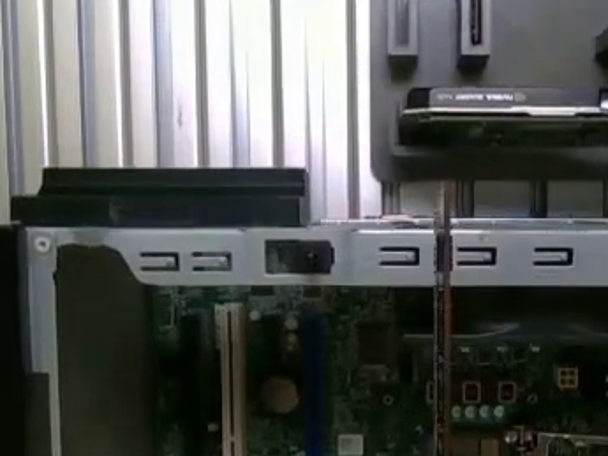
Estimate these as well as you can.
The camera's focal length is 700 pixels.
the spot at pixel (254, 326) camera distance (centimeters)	36.1
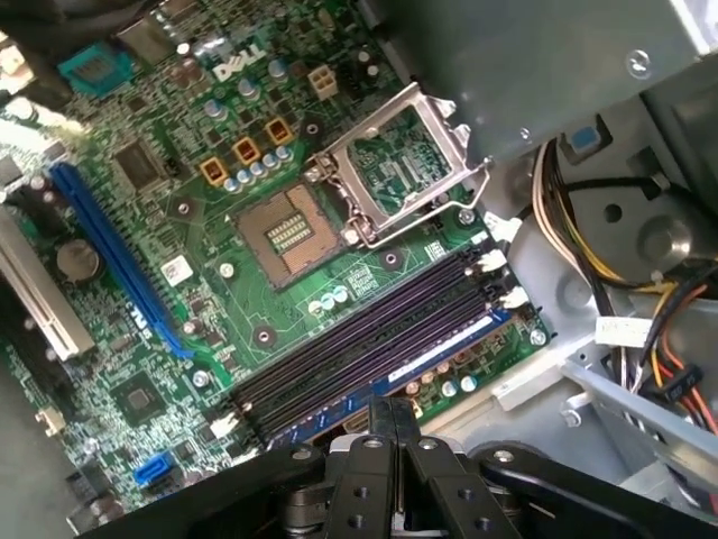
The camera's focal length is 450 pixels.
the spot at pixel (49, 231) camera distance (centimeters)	21.4
